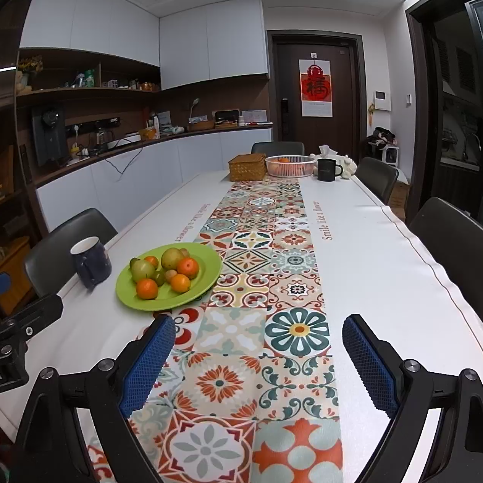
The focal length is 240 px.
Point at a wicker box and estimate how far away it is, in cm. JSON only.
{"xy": [246, 166], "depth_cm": 103.8}
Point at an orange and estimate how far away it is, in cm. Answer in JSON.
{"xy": [146, 287], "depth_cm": 36.8}
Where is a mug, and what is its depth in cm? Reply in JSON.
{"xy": [91, 259], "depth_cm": 40.8}
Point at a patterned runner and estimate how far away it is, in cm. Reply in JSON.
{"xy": [241, 404], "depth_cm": 22.7}
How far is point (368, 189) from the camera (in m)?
0.90
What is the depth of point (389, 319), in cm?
31.8
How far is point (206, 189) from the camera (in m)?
1.00
